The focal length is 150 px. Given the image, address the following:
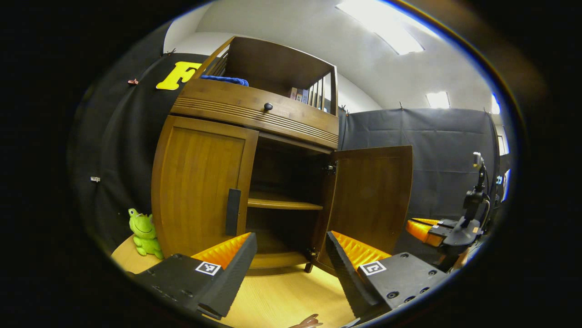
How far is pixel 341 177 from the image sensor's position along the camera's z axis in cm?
45.0

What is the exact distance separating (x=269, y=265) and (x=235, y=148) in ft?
1.62

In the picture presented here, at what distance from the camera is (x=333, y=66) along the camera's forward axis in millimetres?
617

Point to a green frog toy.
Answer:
[144,232]

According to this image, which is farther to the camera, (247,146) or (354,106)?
(354,106)

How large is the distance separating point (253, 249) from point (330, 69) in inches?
36.59

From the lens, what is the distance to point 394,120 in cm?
99.5

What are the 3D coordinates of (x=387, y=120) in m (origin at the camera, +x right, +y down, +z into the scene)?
(0.905, -0.479, 1.058)

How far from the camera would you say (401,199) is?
0.26 metres

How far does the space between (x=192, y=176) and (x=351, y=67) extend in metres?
2.47

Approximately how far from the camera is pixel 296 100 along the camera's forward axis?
460 mm

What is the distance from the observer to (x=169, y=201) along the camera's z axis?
28.3cm

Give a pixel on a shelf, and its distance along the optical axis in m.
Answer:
(284, 202), 0.480 m

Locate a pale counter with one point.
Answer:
(281, 296)

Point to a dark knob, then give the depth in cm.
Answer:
(268, 106), 39.8 cm

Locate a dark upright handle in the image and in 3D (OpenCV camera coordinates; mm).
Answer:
[233,212], at (-147, 137, 343)

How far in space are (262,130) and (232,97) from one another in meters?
0.15

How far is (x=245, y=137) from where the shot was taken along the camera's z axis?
38.2 centimetres

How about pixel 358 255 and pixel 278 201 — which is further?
pixel 278 201

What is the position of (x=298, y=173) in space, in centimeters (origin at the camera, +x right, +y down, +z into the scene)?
(4.8, 4.4, 71.9)

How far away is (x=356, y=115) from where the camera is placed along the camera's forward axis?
1.34 metres
